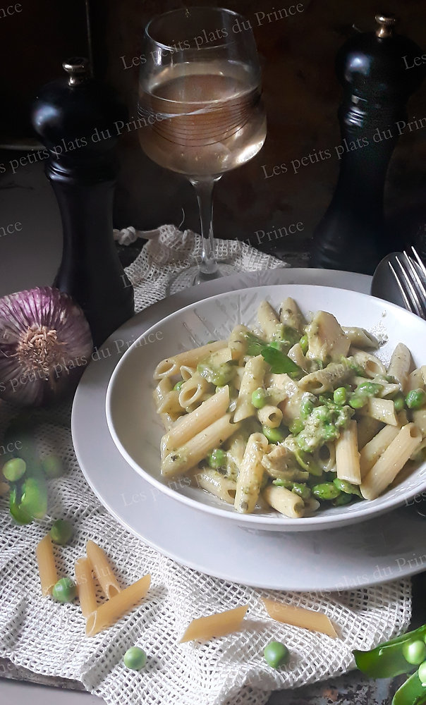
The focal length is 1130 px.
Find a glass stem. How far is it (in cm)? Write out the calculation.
Location: (206, 226)
Endpoints: (204, 179), (209, 278)
Span in the image = √((209 − 204)² + (278 − 179)²) = 99 px
Physical span ≈ 7.4 cm
Depth = focal length × physical span ÷ span in the image = 1130 × 7.4 ÷ 99 = 84.5 cm
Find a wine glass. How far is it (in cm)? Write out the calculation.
Location: (202, 106)
Endpoints: (197, 7), (206, 280)
Span in the image = √((206 − 197)² + (280 − 7)²) = 273 px
Physical span ≈ 18.4 cm
Depth = focal length × physical span ÷ span in the image = 1130 × 18.4 ÷ 273 = 76.2 cm
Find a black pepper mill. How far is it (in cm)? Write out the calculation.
Location: (85, 191)
Endpoints: (70, 60), (102, 341)
Span in the image = √((102 − 70)² + (341 − 60)²) = 283 px
Physical span ≈ 18.6 cm
Depth = focal length × physical span ÷ span in the image = 1130 × 18.6 ÷ 283 = 74.3 cm
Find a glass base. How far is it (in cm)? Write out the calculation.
Location: (198, 277)
Endpoints: (168, 285), (237, 267)
Span in the image = √((237 − 168)² + (285 − 267)²) = 71 px
Physical span ≈ 5.5 cm
Depth = focal length × physical span ÷ span in the image = 1130 × 5.5 ÷ 71 = 87.5 cm
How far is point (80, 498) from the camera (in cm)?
69.2
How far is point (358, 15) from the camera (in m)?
0.814
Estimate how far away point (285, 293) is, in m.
0.770
